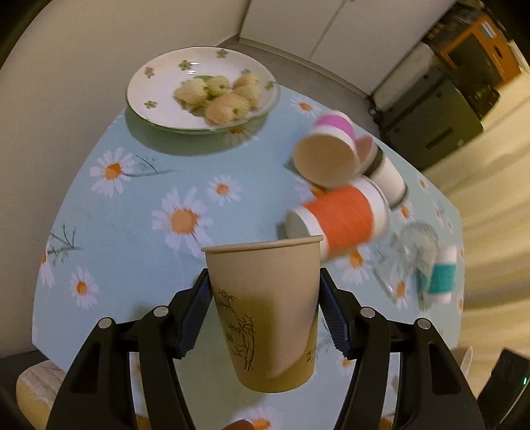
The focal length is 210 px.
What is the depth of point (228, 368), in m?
0.159
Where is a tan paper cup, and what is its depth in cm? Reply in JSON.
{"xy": [264, 284], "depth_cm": 8.7}
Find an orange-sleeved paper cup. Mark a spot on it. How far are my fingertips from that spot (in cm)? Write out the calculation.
Where the fingertips would meet: pixel (266, 274), depth: about 13.1 cm
Orange-sleeved paper cup: pixel (352, 215), depth: about 17.5 cm
Ahead = object depth - fingertip depth = 17.5 - 13.1 = 4.4 cm
Right of the fingertips: about 7.8 cm
Down from the fingertips: about -4.0 cm
Distance = sqrt(ahead^2 + right^2 + down^2) = sqrt(4.4^2 + 7.8^2 + (-4.0)^2) = 9.8 cm
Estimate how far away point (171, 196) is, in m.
0.193
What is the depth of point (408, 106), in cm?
81.3
